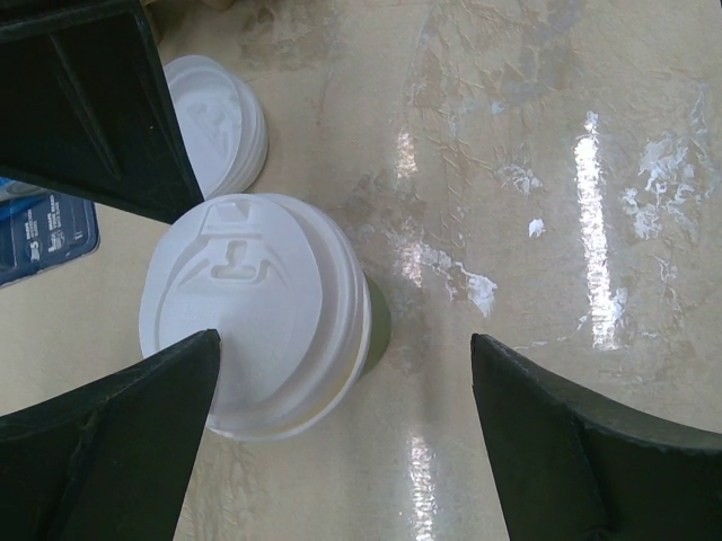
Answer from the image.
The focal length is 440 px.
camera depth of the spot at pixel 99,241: 32.4 cm
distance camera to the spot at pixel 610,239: 23.9 cm
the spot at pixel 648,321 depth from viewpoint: 22.9 cm
